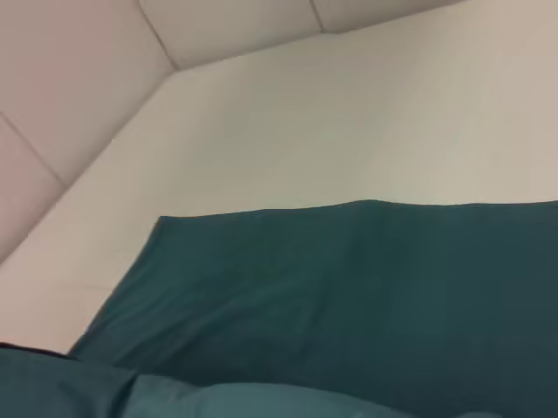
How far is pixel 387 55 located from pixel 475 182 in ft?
1.147

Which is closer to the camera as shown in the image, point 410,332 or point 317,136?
point 410,332

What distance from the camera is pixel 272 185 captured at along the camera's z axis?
689 millimetres

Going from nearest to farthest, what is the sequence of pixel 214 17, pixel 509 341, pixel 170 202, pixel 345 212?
pixel 509 341
pixel 345 212
pixel 170 202
pixel 214 17

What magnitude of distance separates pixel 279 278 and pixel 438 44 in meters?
0.430

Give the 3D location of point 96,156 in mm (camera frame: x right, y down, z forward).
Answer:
(-376, -108, 1060)

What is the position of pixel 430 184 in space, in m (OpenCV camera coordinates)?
(0.152, -0.027, 0.552)

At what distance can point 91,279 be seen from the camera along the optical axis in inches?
28.79

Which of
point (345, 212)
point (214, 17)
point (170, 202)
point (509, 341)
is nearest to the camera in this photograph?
point (509, 341)

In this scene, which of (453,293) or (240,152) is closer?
(453,293)

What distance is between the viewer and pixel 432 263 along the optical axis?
18.63 inches

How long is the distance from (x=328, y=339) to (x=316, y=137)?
0.341 meters

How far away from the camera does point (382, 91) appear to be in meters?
0.735

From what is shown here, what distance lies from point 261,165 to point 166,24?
1.815ft

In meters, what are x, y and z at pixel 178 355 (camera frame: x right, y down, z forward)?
(-0.107, 0.147, 0.536)

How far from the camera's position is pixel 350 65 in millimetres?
837

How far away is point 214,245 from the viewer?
0.652 metres

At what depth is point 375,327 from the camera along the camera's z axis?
449mm

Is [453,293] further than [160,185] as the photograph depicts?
No

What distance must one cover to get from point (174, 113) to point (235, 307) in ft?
1.975

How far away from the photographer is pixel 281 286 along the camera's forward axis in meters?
0.540

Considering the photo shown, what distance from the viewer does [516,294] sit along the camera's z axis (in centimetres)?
41.2

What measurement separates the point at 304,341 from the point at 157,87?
0.875 metres
